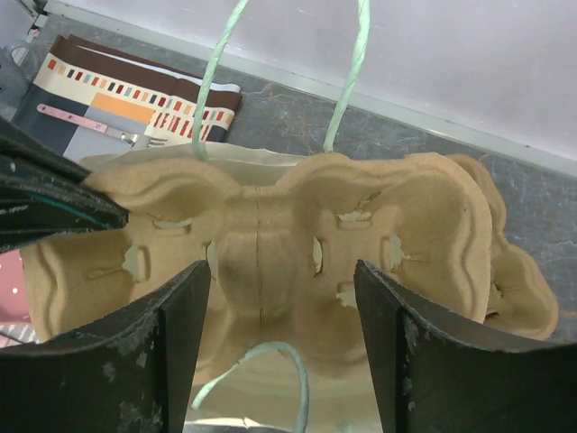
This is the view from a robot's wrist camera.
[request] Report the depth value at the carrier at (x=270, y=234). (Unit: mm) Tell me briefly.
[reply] Estimated at 155 mm.
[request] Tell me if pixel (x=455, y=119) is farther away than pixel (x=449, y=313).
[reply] yep
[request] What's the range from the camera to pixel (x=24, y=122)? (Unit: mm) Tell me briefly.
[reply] Its depth is about 502 mm.
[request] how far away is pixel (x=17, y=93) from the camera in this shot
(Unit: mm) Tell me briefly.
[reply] Pixel (x=17, y=93) sits about 491 mm away.
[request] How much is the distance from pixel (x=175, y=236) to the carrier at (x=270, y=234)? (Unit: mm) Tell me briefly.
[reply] 67 mm or so.
